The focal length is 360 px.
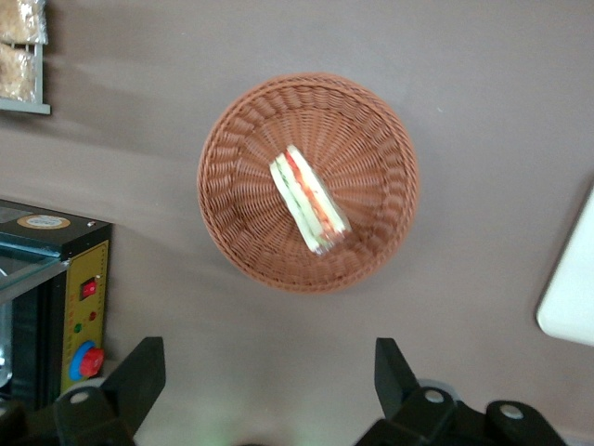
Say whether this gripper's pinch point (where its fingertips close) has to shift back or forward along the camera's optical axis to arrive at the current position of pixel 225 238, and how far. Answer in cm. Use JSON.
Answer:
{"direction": "forward", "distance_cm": 34.5}

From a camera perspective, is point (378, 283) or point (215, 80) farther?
point (378, 283)

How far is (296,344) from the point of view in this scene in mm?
597

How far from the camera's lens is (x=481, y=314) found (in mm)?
570

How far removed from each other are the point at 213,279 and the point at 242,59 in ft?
1.077

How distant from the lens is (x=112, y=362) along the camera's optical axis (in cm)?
62.0

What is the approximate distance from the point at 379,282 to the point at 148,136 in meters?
0.412

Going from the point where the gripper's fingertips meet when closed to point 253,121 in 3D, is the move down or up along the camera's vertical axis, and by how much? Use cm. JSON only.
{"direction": "up", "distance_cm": 19.7}

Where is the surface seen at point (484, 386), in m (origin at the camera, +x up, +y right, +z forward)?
(-0.266, 0.310, 0.601)

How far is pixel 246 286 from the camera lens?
575 millimetres

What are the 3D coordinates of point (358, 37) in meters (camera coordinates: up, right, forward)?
(0.255, 0.079, 0.480)

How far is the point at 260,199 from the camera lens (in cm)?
52.9

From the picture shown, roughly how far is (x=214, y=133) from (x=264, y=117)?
0.073 metres

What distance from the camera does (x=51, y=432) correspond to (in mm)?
96

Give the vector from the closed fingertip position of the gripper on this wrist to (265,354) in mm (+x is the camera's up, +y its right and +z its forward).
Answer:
(-160, -44, 440)

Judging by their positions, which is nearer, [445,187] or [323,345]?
[445,187]

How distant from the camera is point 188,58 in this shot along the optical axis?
49.5 cm

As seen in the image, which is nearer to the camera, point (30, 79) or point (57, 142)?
point (30, 79)

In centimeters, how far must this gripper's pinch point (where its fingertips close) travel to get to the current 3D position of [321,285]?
35.5

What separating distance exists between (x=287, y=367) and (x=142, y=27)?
1.833ft

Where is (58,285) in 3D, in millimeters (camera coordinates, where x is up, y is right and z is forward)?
(-73, -304, 452)

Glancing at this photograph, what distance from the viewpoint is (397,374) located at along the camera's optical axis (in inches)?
4.60

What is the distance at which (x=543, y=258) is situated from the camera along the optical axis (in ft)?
1.781

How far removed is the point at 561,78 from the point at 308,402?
623 mm

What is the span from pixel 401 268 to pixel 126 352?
19.00 inches
